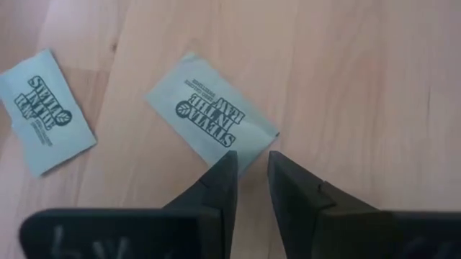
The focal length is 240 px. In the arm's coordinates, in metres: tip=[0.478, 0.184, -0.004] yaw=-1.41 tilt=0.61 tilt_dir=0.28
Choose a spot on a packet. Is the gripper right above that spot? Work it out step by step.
Packet: pixel (212, 119)
Going straight down, the gripper lands at: (252, 169)
Error right in the image ≈ -0.019 m
Error up in the image ≈ 0.023 m
Image right, in the arm's axes = (cos(yaw), sin(yaw)) = (cos(-1.41), sin(-1.41)) = (0.160, -0.987)
Image up, in the arm's axes = (-sin(yaw), cos(yaw)) = (0.987, 0.160)
Move = error right × image right + error up × image up = -0.019 × (0.160, -0.987) + 0.023 × (0.987, 0.160) = (0.020, 0.022) m
Goal = tip + move = (0.478, 0.184) + (0.020, 0.022) = (0.498, 0.206) m
Length of the move = √(0.020² + 0.022²) = 0.030 m
Lined up (within 0.02 m)? 0.030 ≥ 0.02, so no
